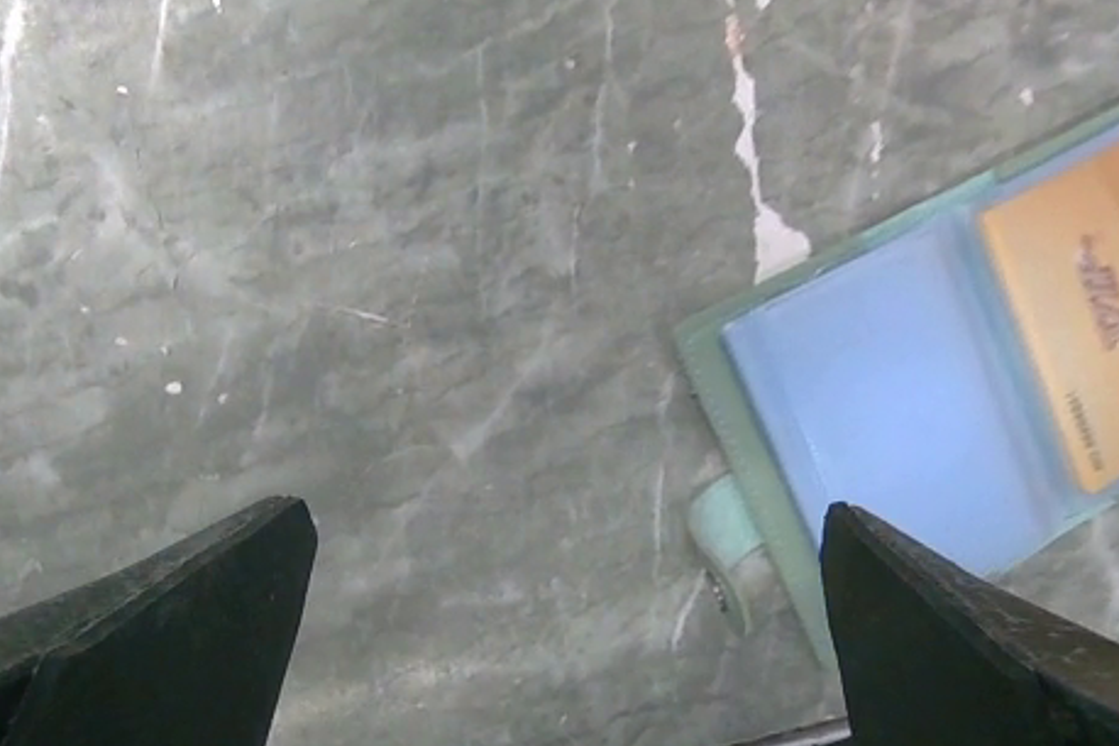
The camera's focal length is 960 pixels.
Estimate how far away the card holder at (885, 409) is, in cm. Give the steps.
True size ~ 10.1 cm
Edge pixels: (903, 211), (1066, 528)
Size in pixels = sqrt((1066 - 903)**2 + (528 - 211)**2) = 356 px
Depth = focal length * true size / size in pixels = 960 * 10.1 / 356 = 27.2 cm
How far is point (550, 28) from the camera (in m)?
0.24
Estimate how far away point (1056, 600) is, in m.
0.28
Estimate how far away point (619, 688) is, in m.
0.25
